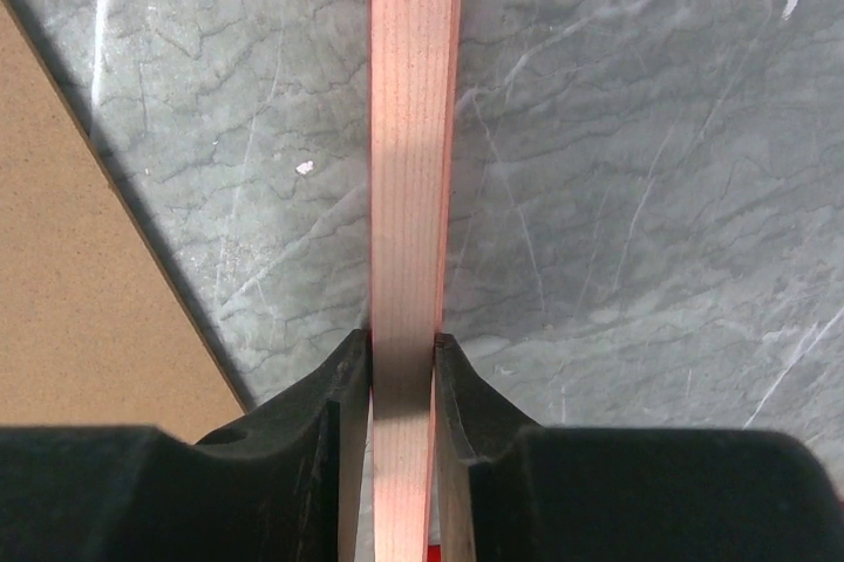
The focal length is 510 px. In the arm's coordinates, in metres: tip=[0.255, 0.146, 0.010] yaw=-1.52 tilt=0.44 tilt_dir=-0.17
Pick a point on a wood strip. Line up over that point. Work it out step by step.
Wood strip: pixel (414, 24)
Going straight down, the gripper lands at: (402, 342)
Offset right in the picture: about 0.002 m
Offset up in the picture: about 0.084 m
Picture right, in the arm's axes = (cos(yaw), sin(yaw)) = (cos(-1.52), sin(-1.52)) = (0.051, -0.999)
Picture up, in the arm's axes = (-sin(yaw), cos(yaw)) = (0.999, 0.051)
Move = offset right * picture right + offset up * picture up = 0.002 * (0.051, -0.999) + 0.084 * (0.999, 0.051) = (0.084, 0.002) m
New position = tip + move = (0.255, 0.146) + (0.084, 0.002) = (0.339, 0.148) m
Distance to move = sqrt(0.084^2 + 0.002^2) = 0.084 m
Lined up already (within 0.02 m)? 0.084 >= 0.02, so no
